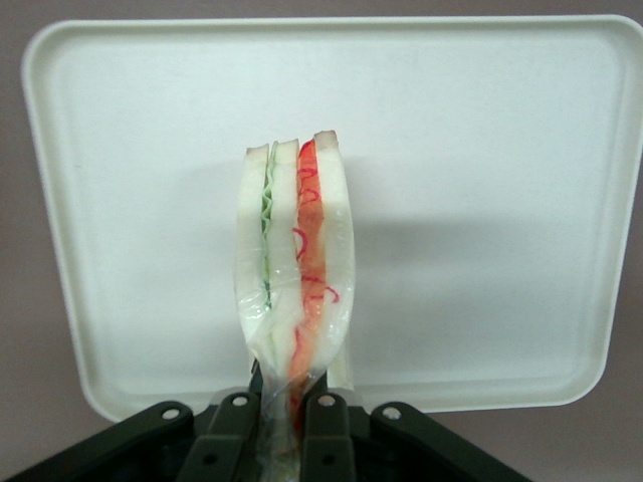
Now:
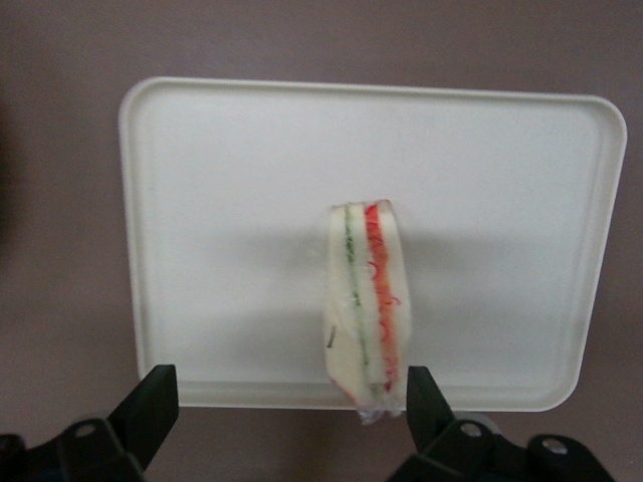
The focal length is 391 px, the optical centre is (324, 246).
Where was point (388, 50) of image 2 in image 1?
out of view
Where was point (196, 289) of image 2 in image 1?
[143, 285]
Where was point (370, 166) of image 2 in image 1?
[341, 121]
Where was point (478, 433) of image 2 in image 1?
on the gripper
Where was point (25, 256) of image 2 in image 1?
out of view
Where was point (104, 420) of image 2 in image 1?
on the gripper
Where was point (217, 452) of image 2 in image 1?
hidden
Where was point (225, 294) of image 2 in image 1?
[178, 289]
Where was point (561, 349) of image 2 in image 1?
[583, 331]
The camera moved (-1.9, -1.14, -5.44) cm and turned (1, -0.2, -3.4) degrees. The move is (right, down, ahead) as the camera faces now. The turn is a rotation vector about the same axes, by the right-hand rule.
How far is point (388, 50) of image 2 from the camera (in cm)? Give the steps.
Match in image 1: out of view, so can't triangulate
Depth ≈ 28.4 cm
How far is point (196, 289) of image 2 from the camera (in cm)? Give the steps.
Match in image 1: (143, 285)
Lens distortion: small
Corrected for the turn = (143, 285) rotated by (-1, 0.2, 3.4) degrees = (142, 281)
Parallax in x = 142 − 196 = -54 px
Pixels from centre = 142 − 324 = -182 px
Depth = (focal length × move right − pixels from centre × move ahead) ÷ parallax = (391 × (-1.9) − (-182) × (-5.44)) ÷ (-54) = (-742.9 − 990.08) ÷ (-54) = -1732.98 ÷ (-54) = 32.1 cm
